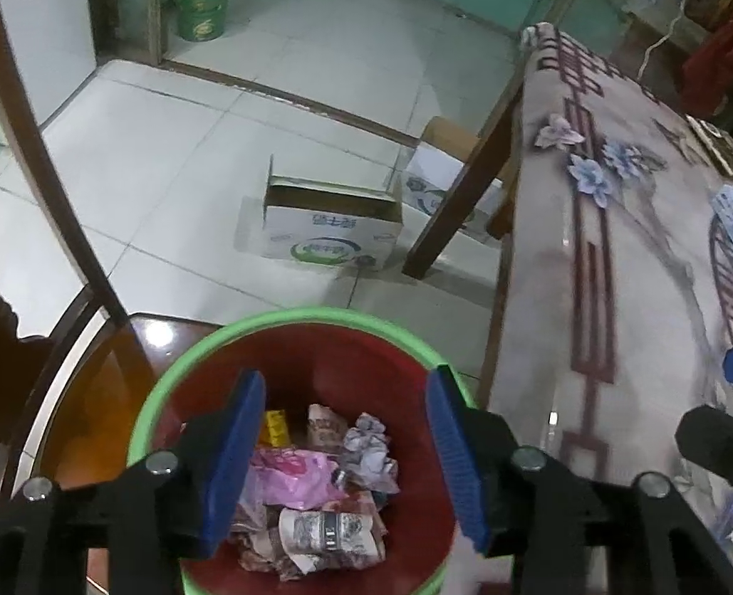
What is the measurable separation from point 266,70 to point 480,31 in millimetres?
1361

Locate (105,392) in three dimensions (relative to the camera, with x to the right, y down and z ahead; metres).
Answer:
(-0.333, 0.129, 0.484)

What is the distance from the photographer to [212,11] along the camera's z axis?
1.37m

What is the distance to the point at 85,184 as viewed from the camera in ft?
3.43

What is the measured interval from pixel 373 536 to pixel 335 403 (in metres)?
0.16

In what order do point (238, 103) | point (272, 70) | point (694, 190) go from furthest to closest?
point (272, 70) → point (238, 103) → point (694, 190)

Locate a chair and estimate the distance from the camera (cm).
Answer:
[95, 383], 48.4 cm

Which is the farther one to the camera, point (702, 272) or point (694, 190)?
point (694, 190)

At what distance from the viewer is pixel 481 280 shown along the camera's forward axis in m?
1.24

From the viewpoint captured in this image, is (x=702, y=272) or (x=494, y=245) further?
(x=494, y=245)

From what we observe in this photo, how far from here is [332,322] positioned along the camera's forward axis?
32.2cm

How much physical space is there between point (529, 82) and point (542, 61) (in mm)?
59

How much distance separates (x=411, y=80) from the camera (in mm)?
1631

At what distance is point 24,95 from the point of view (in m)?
0.24

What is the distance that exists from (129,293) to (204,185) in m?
0.39

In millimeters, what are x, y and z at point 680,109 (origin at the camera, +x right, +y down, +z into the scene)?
(941, -532, 959)

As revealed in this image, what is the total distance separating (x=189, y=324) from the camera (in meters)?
0.56

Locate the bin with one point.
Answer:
(209, 351)

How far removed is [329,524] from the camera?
34.1 centimetres
